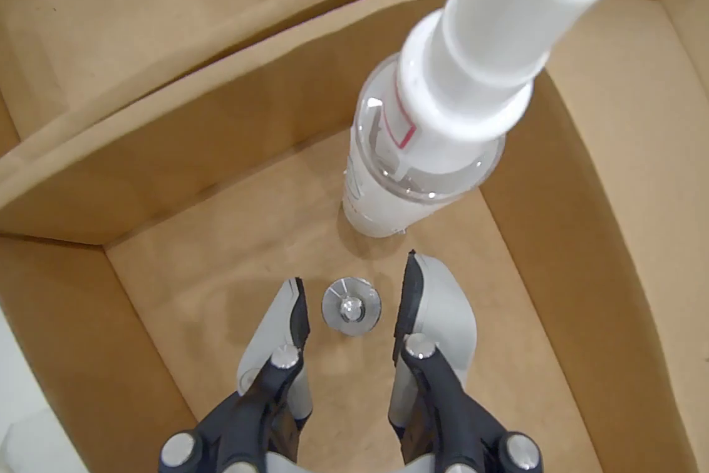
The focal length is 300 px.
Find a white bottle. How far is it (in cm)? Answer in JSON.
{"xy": [426, 142], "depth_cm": 6.2}
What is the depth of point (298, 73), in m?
0.112
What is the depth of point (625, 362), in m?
0.135
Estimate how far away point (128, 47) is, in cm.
15.6
